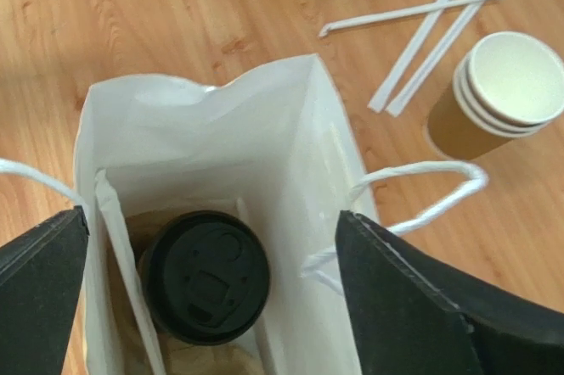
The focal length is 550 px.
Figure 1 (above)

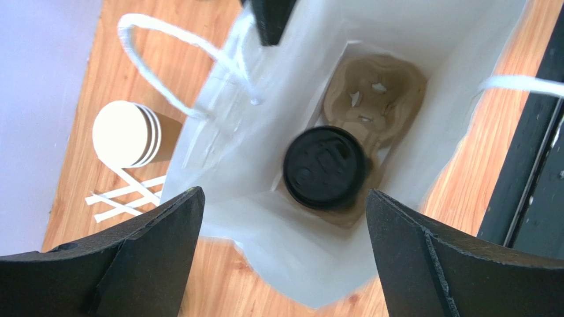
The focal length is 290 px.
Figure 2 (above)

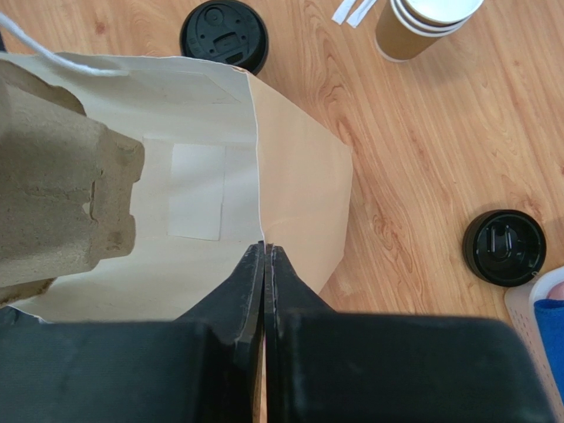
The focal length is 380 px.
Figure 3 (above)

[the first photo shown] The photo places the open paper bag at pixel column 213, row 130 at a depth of 29.3 centimetres.
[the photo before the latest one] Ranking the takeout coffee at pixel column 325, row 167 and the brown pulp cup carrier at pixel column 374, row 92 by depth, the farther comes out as the brown pulp cup carrier.
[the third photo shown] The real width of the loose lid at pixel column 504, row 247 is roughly 9.3 centimetres.
